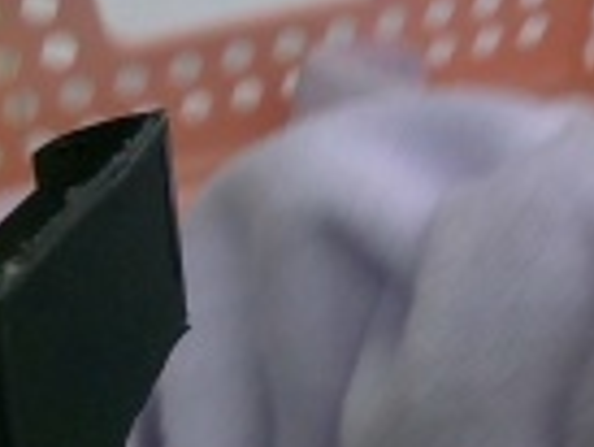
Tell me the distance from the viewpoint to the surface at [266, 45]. 26.8 centimetres, roughly.
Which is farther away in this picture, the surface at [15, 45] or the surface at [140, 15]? the surface at [140, 15]
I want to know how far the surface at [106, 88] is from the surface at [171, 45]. They're about 2.2 centimetres apart.
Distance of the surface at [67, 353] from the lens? 8.0 centimetres.
